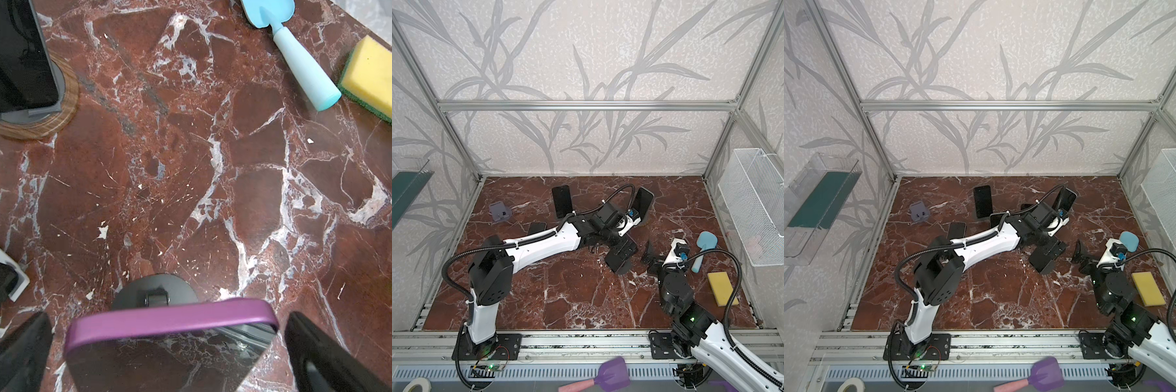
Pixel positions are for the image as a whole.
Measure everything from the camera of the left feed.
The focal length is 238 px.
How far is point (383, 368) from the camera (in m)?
0.228
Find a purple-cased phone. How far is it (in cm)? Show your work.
Pixel: (161, 361)
Opposite edges: (68, 366), (268, 345)
Apparent size = sqrt((268 - 68)**2 + (366 - 345)**2) = 201 px
Physical size ~ 6.8 cm
Distance from the camera = focal length * physical size / apparent size = 238 * 6.8 / 201 = 8.1 cm
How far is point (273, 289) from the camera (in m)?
0.228
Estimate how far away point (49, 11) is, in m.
0.252
